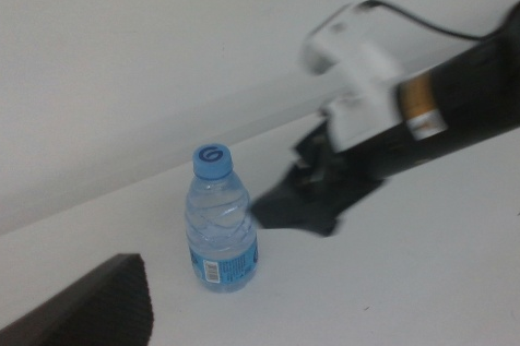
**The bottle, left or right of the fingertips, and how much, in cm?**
9.4cm left.

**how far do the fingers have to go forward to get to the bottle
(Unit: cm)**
29.2cm.

